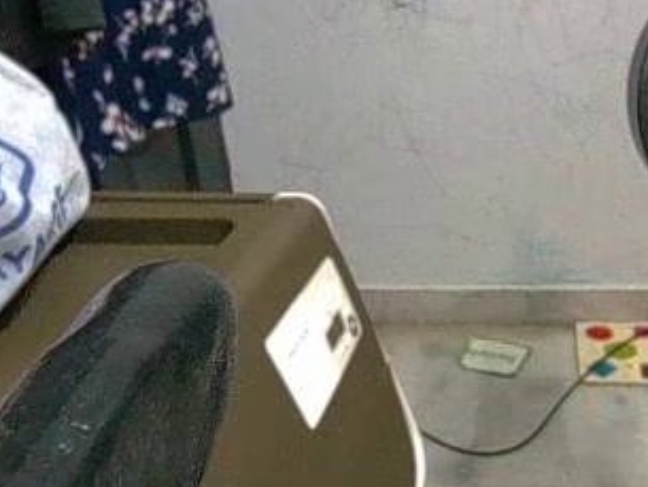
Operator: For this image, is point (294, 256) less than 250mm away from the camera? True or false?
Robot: false
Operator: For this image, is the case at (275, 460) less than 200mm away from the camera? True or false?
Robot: false
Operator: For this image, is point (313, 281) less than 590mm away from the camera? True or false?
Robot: true
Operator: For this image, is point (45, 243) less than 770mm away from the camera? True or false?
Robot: true
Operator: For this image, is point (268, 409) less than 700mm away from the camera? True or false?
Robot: true
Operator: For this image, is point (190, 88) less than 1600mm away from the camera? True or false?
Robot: true
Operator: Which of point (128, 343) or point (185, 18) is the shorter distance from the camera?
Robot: point (128, 343)
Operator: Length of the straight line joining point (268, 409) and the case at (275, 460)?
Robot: about 22mm
